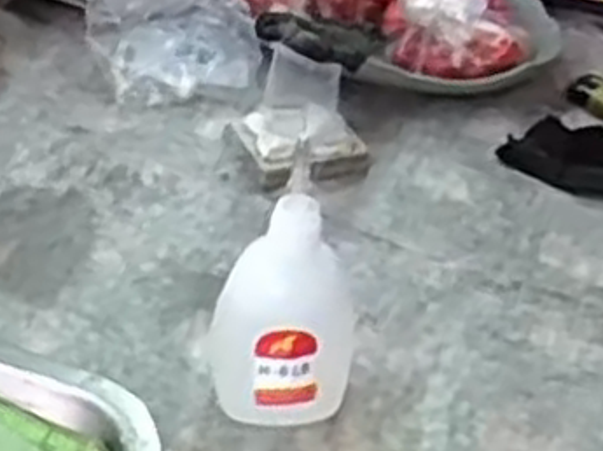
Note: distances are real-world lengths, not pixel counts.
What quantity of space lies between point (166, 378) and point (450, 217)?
5.81 inches

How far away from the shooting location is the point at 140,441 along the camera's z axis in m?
0.362

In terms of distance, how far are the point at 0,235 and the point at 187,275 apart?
0.075 metres

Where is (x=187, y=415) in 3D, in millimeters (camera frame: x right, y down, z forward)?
(-37, 62, 398)

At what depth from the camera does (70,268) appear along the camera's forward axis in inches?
17.52

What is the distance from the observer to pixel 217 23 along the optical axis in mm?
553

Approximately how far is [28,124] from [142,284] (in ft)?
0.359

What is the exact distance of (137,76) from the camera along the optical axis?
21.26 inches

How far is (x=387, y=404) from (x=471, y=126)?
176 mm

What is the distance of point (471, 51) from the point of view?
55.5cm

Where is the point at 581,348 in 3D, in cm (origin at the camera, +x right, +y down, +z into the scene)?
(9.7, 4.3, 44.5)

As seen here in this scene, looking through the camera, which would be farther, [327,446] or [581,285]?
[581,285]

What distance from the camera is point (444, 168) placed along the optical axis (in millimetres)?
523

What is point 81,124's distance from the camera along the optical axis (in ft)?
1.704

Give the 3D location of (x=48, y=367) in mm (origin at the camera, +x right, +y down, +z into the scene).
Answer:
(-81, 46, 381)

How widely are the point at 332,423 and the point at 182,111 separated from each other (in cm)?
18.9

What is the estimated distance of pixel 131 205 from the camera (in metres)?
0.478

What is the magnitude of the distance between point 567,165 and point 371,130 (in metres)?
0.082

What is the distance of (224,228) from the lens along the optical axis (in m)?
0.474

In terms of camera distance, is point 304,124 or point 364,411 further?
point 304,124
